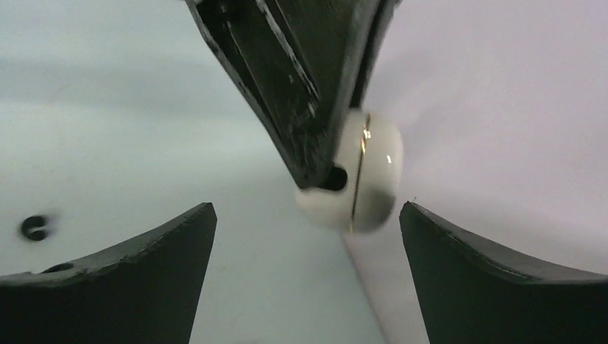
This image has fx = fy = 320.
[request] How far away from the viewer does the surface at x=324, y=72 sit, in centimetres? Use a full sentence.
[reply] The surface at x=324, y=72 has a depth from the camera of 11.1 cm.
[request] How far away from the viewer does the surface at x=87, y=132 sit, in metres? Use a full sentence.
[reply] The surface at x=87, y=132 sits 0.410 m from the camera.
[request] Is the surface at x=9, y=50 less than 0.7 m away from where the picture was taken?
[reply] yes
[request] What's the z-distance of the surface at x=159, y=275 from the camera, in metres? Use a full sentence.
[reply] Along the camera's viewing axis, the surface at x=159, y=275 is 0.094 m out.
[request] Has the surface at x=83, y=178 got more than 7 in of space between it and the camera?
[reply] yes
